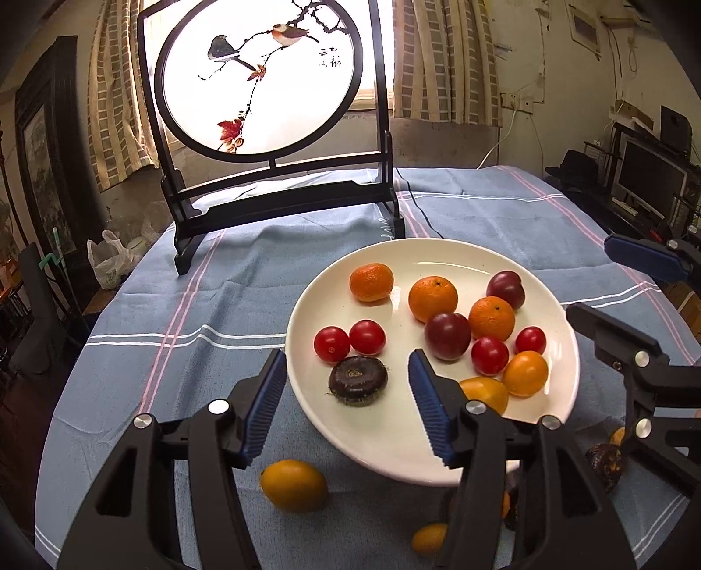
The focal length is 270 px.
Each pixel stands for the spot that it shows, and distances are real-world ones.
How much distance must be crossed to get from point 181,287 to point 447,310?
1.114 ft

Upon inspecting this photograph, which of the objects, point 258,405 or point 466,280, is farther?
point 466,280

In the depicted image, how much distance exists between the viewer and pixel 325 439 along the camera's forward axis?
0.176m

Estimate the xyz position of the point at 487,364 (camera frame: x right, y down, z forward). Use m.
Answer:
(0.107, 0.058, 0.179)

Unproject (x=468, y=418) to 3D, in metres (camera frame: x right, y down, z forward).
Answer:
(0.038, 0.040, 0.071)

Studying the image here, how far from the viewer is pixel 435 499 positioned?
13.1cm

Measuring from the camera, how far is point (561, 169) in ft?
2.787

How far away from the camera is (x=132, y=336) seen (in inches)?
10.07

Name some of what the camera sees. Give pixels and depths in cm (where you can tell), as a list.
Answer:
- yellow fruit (293, 485): 12.4 cm
- white plate (437, 456)
- black cable (421, 210)
- monitor (648, 180)
- dark brown water chestnut (358, 380)

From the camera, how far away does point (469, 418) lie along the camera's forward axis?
7.0 centimetres

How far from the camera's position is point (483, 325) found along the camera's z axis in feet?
0.660

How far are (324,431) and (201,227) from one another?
15.35 inches

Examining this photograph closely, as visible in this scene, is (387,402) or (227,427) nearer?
(227,427)

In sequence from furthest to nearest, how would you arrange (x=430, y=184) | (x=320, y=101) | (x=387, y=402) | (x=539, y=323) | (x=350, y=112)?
(x=350, y=112) → (x=430, y=184) → (x=320, y=101) → (x=539, y=323) → (x=387, y=402)

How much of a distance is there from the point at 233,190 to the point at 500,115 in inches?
37.67

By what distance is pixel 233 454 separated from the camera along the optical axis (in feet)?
0.198

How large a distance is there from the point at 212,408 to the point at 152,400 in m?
0.203

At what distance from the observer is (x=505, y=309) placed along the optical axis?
0.659 ft
